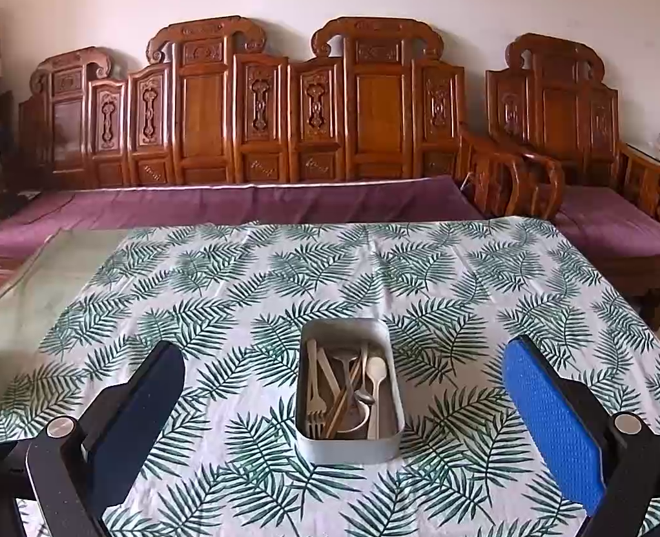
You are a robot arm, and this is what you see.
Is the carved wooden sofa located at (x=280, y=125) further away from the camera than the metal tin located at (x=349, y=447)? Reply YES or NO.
YES.
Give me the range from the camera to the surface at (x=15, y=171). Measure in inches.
56.3 in.
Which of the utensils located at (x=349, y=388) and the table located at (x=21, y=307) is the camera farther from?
The table.
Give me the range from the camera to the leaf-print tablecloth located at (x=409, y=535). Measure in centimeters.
34.1 cm.
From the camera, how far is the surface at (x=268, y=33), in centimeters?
136.8 cm.
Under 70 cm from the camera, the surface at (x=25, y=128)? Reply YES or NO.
NO.
